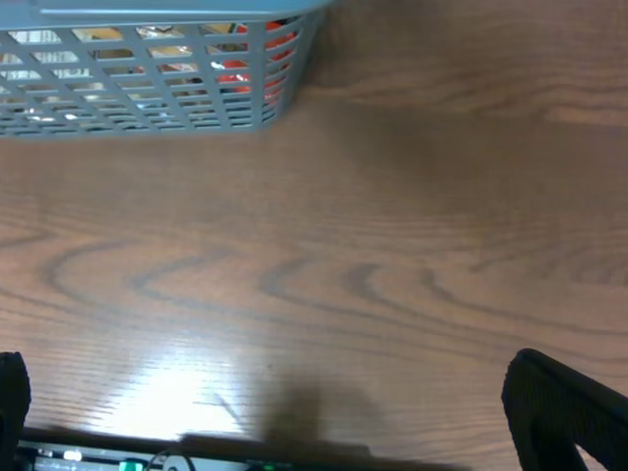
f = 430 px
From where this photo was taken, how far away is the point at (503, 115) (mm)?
498mm
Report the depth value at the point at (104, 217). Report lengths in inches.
18in
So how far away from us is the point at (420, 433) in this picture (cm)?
45cm
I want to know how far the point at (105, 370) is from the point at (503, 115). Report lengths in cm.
52cm
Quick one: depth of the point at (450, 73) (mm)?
500mm
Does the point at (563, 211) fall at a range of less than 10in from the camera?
no
